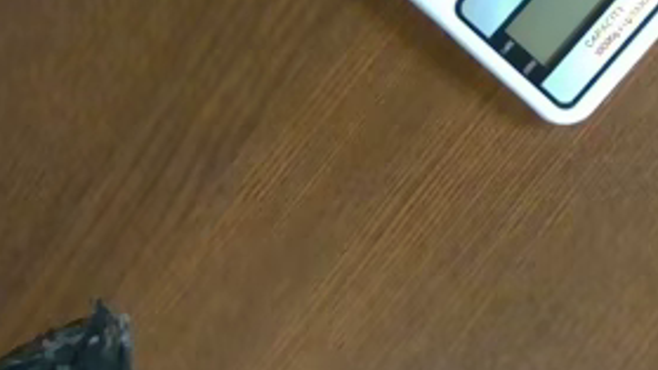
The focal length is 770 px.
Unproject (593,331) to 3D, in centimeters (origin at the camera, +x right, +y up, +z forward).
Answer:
(9.9, -5.6, 28.2)

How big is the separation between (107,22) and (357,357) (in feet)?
0.520

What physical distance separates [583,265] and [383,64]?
10.7 centimetres

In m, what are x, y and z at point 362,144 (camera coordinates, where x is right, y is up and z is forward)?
(0.013, 0.015, 0.294)

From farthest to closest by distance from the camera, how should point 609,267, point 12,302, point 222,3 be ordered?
1. point 12,302
2. point 222,3
3. point 609,267

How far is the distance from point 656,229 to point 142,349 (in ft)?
0.654

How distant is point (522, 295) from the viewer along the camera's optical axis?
0.939ft

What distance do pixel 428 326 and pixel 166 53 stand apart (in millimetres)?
143

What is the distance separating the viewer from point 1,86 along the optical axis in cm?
32.1

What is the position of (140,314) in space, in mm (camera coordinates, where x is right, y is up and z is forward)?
(-68, -48, 317)

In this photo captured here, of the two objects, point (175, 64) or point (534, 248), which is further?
point (175, 64)

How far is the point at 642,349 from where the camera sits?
0.279 m

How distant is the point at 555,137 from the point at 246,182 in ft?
0.386

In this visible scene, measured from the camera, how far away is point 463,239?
28.9 centimetres

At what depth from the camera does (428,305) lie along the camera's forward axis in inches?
11.58

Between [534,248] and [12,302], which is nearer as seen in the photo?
[534,248]

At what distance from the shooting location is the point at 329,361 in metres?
0.304

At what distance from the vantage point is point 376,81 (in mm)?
290

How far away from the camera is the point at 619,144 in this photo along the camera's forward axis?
27.3cm

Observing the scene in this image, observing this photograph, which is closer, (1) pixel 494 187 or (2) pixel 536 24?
(2) pixel 536 24

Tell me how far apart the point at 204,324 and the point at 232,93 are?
0.088 metres

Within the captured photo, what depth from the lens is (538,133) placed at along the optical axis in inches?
10.99

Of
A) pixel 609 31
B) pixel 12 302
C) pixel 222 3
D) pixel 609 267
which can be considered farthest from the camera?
pixel 12 302
